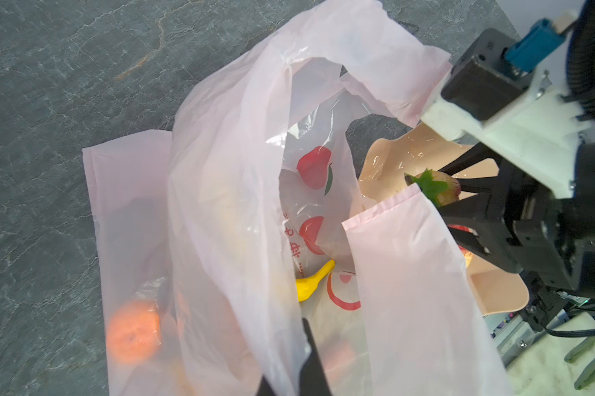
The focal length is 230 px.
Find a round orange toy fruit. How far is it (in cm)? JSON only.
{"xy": [134, 326], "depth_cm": 26.5}
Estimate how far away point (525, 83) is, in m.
0.113
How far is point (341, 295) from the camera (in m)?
0.266
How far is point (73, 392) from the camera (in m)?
0.247
